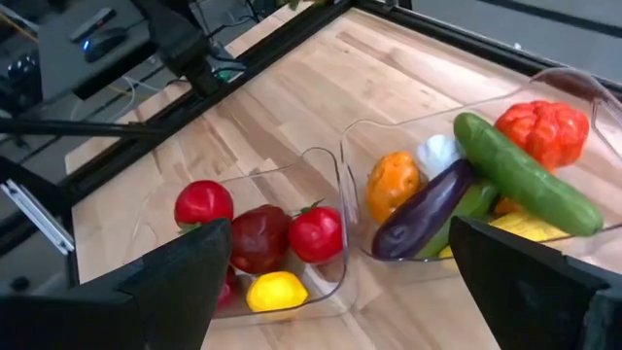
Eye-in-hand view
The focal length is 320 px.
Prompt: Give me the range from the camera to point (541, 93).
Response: 43.4 centimetres.

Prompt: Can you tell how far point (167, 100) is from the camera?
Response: 72.0 centimetres.

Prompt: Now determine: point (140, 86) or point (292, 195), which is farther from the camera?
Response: Point (140, 86).

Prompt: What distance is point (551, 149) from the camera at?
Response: 30.3 centimetres.

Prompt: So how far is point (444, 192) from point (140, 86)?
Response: 258.6 centimetres.

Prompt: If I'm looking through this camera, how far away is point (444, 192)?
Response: 31.8 centimetres.

